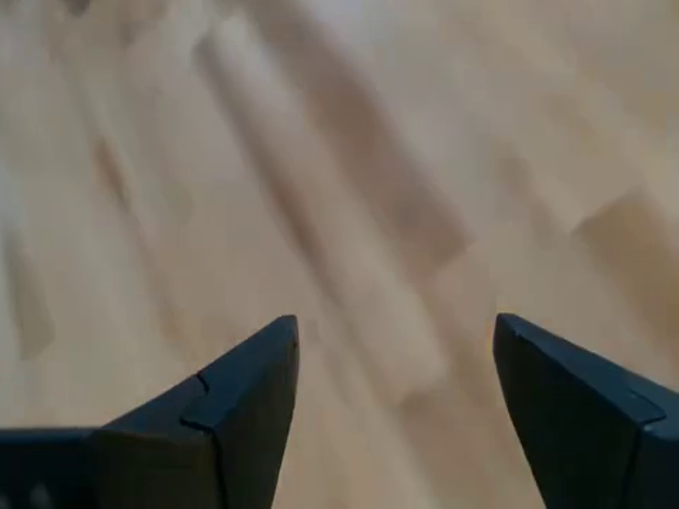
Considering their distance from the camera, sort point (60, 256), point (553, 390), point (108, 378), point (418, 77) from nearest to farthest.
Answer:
point (553, 390) < point (418, 77) < point (108, 378) < point (60, 256)

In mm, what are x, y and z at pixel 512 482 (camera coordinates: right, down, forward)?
(83, 110, 215)

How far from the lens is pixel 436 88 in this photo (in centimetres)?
26.6

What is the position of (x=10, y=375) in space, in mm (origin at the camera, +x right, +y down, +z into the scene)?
(-229, 85, 326)

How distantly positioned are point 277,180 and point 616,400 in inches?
9.71

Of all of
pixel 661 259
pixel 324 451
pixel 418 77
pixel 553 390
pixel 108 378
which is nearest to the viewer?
pixel 553 390

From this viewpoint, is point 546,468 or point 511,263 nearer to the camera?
point 546,468

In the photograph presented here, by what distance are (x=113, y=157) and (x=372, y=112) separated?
0.631 ft

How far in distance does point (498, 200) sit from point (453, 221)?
0.086 ft

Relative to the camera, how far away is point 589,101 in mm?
237

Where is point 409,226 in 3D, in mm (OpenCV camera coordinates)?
(39, -15, 255)

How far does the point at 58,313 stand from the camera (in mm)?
323

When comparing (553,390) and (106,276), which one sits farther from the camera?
(106,276)

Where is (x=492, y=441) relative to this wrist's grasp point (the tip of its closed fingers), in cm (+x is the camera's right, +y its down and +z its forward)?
(6.1, 7.3, 11.3)

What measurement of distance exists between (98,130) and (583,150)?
1.074 feet

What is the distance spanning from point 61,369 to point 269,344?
0.290 m

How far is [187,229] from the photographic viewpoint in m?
0.302

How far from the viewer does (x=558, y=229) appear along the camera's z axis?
0.230 metres

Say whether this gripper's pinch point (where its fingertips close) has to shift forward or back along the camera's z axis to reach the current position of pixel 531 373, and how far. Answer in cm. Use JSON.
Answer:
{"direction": "back", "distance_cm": 2.4}

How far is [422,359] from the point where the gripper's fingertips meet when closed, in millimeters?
139

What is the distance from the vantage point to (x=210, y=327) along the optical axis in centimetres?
28.3

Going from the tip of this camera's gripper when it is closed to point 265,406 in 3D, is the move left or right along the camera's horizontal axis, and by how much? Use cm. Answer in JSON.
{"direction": "left", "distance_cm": 2.8}

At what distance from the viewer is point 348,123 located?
0.279 metres

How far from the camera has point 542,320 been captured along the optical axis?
0.224 m

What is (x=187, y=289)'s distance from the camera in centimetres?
29.3

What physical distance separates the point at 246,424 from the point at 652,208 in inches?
9.01
